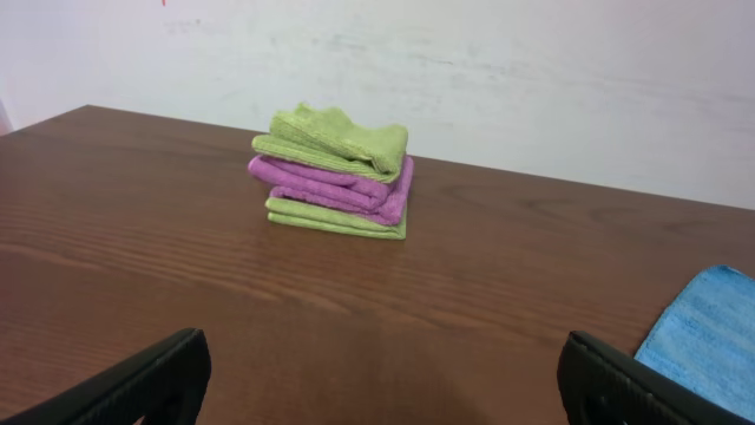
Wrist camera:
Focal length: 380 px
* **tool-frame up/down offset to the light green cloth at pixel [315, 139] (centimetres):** down by 3.2
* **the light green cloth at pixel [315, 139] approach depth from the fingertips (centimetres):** 31.2
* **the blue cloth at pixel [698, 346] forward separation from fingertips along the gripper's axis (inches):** 7.2
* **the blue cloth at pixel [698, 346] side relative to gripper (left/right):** right
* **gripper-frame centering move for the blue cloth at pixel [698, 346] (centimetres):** right by 28.5, down by 18.4
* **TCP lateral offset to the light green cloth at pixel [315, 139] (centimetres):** left by 6.6
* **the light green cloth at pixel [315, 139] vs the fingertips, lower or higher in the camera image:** higher
